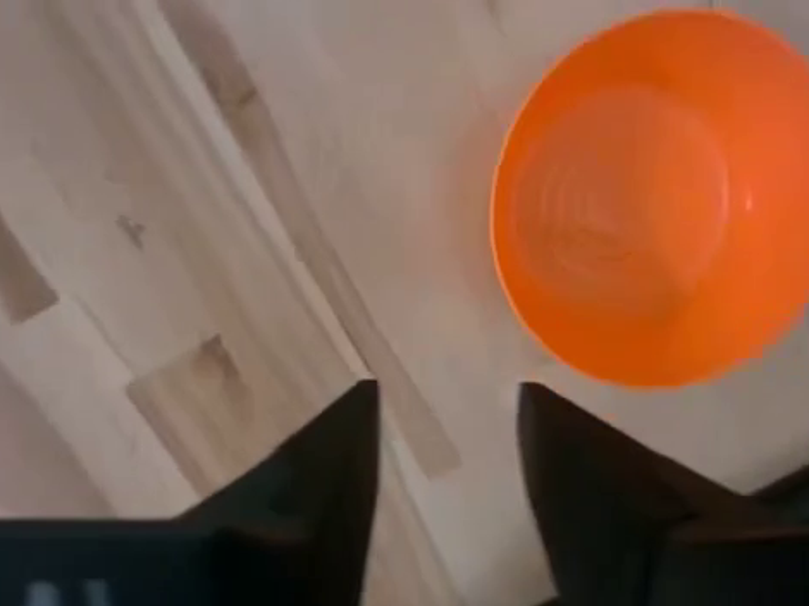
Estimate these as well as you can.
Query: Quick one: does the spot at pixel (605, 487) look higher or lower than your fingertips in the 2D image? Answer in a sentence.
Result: The spot at pixel (605, 487) is lower in the 2D image.
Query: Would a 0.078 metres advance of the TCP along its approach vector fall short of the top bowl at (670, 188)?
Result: yes
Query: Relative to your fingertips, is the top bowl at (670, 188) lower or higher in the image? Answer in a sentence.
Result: In the image, the top bowl at (670, 188) appears higher than the fingertips.
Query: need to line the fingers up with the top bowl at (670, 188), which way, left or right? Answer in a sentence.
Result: To center on the top bowl at (670, 188), the arm must translate right.
